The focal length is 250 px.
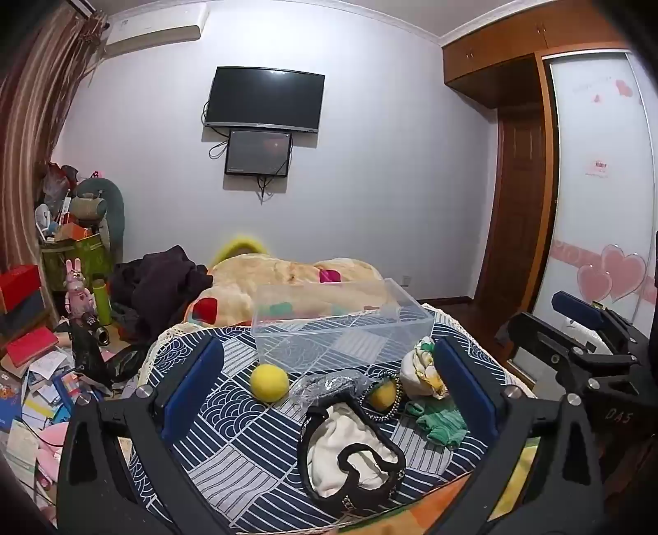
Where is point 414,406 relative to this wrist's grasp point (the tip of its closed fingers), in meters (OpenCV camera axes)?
(0.096, 0.122, 0.111)

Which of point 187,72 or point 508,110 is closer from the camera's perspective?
point 187,72

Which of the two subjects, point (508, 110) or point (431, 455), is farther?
point (508, 110)

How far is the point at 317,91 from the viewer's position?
1366mm

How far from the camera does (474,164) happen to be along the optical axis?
193.3 centimetres

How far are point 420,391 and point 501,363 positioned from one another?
148.8 centimetres

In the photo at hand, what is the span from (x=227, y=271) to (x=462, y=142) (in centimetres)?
214.8

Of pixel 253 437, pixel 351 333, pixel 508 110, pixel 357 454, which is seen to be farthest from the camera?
pixel 508 110

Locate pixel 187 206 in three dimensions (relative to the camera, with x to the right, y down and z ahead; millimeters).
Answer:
(-918, -390, 1423)

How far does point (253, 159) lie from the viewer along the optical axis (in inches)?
54.93

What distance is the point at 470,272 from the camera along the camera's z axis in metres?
2.276

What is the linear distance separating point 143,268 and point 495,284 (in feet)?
8.342

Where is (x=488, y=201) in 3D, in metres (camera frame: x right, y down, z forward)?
(1.555, -0.636, 2.061)

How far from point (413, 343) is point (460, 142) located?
7.124 feet

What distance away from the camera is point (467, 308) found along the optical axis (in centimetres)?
223.2

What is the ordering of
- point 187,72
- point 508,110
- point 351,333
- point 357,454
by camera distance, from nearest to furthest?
1. point 357,454
2. point 351,333
3. point 187,72
4. point 508,110

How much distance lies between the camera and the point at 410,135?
169.3cm

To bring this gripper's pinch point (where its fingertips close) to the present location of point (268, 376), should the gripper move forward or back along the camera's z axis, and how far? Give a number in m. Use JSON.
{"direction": "forward", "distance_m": 0.148}

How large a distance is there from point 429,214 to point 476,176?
702 mm

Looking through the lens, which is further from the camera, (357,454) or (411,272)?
(411,272)

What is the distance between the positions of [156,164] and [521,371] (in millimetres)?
2640

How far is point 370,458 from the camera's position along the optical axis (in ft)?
0.610

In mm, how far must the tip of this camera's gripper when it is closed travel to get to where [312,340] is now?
194

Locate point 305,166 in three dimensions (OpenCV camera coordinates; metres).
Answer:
(-0.154, -0.655, 1.571)

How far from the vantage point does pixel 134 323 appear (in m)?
0.628

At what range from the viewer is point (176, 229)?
144.1cm

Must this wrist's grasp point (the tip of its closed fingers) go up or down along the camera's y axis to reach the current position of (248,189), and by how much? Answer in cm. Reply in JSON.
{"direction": "up", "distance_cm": 52.5}
